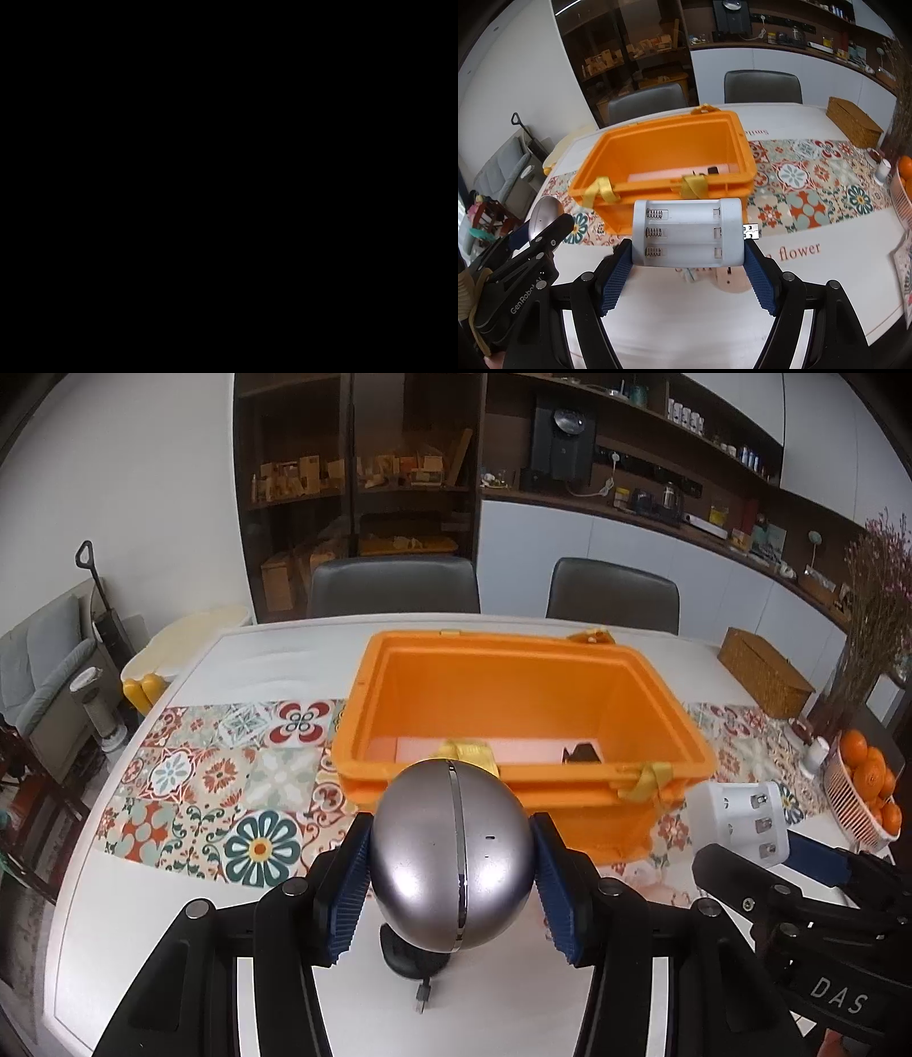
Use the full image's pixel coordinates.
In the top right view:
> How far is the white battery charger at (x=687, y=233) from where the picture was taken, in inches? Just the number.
4.5
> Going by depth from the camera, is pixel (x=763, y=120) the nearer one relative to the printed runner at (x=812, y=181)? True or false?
false
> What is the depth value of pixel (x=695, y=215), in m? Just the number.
0.119
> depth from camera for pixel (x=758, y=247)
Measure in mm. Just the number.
99
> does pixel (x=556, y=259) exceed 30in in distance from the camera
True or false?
false
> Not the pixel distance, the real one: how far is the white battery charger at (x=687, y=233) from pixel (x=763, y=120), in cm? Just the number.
57.9
